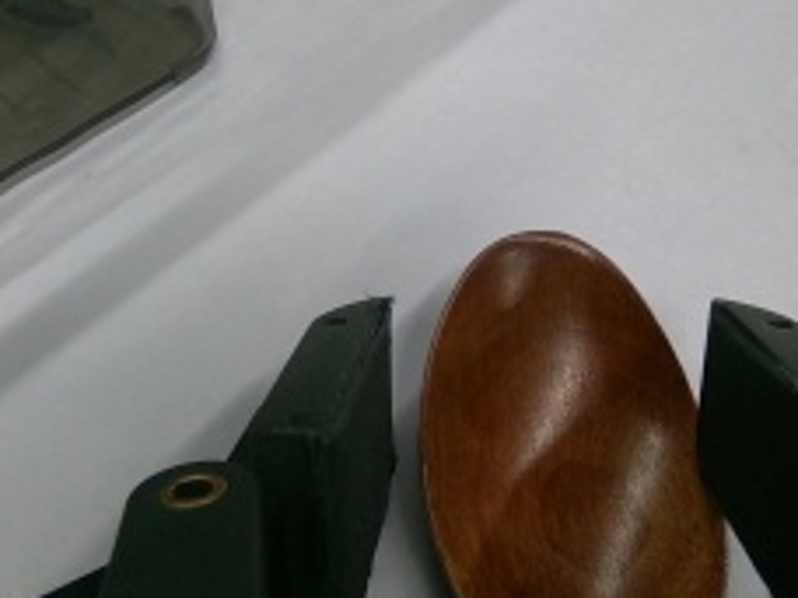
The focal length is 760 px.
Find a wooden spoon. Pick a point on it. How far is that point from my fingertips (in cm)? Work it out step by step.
Where the fingertips would meet: at (547, 362), depth ~ 11.4 cm
Wooden spoon: at (579, 529), depth ~ 8.9 cm
Forward = object depth - fingertip depth = 8.9 - 11.4 = -2.5 cm
Right of the fingertips ~ 0.2 cm
Down from the fingertips ~ 1.8 cm
Straight-line distance = sqrt(forward**2 + right**2 + down**2) = sqrt((-2.5)**2 + 0.2**2 + 1.8**2) = 3.1 cm
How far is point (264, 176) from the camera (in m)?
0.138
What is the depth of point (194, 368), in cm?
11.8
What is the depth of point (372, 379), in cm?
8.3
